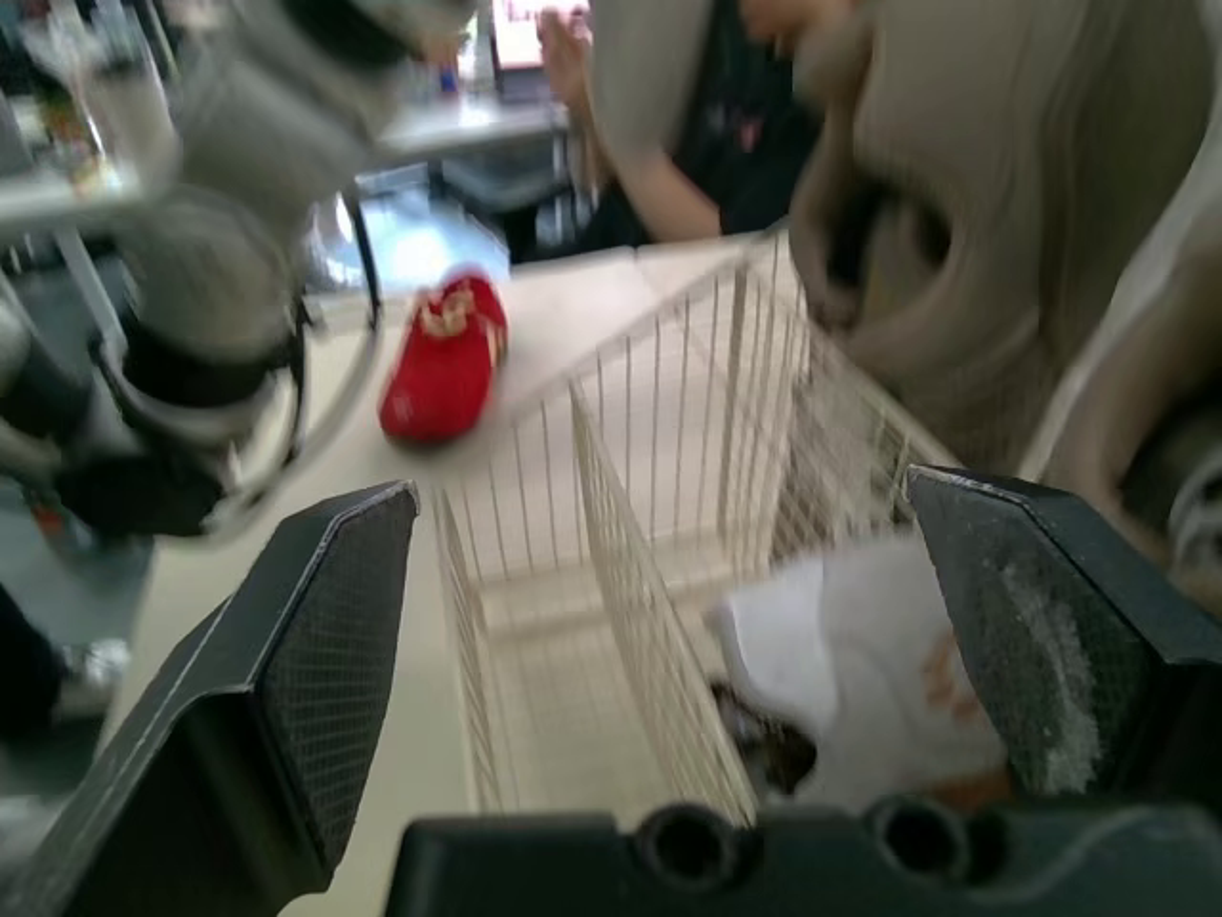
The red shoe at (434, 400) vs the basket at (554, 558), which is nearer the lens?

the basket

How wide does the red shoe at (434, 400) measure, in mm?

68 mm

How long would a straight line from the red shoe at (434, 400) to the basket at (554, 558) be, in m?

0.157 m

